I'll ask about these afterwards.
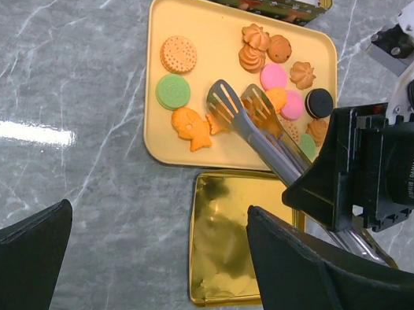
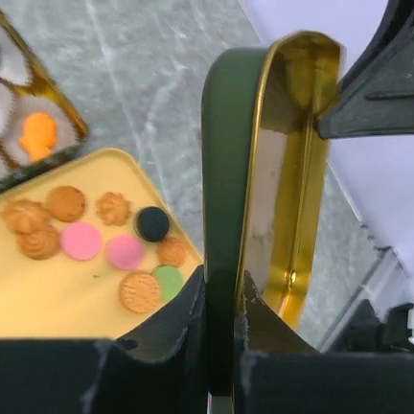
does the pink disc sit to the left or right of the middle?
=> left
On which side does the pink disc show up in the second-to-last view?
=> right
